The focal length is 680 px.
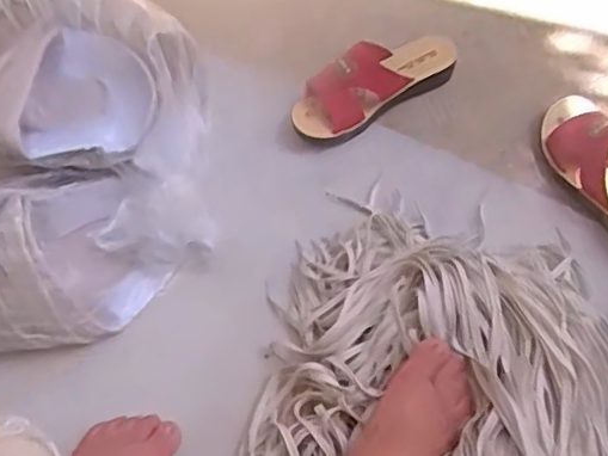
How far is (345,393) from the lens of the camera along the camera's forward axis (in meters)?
0.636

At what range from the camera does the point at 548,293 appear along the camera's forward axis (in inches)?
25.71

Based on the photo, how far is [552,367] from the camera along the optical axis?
0.601 m

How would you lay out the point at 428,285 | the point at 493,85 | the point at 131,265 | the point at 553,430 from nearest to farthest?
the point at 553,430
the point at 428,285
the point at 131,265
the point at 493,85

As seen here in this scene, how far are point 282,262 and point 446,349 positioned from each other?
0.232 meters

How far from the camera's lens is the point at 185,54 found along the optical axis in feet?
2.491

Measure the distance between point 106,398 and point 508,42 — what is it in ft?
2.155

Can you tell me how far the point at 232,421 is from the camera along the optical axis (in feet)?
2.262

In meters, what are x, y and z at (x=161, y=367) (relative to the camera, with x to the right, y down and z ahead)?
(-0.151, 0.148, 0.726)

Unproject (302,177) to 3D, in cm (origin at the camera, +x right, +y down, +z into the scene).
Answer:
(-0.2, -6.2, 83.2)

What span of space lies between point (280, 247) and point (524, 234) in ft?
0.920

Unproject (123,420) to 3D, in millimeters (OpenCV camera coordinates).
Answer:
(-182, 194, 686)

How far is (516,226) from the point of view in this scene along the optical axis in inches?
30.94

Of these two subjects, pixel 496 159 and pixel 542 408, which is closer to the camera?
pixel 542 408

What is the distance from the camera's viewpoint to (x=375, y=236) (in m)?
0.780

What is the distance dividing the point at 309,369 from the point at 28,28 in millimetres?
507

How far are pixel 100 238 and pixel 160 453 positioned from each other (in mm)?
229

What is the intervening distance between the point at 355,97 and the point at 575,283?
1.079 feet

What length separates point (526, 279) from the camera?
0.659 meters

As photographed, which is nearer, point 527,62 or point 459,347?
point 459,347

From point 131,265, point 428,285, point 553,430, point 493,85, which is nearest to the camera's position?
point 553,430

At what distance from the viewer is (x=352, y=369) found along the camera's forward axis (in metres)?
0.657

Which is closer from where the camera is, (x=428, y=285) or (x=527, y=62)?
(x=428, y=285)
